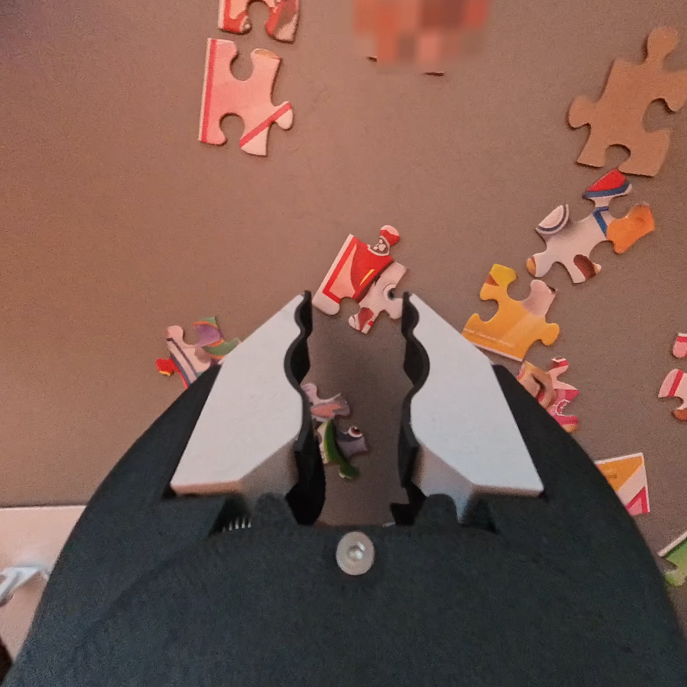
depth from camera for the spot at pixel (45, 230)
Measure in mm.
175
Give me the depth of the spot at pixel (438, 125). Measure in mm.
134
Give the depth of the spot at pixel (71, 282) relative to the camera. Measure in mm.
181
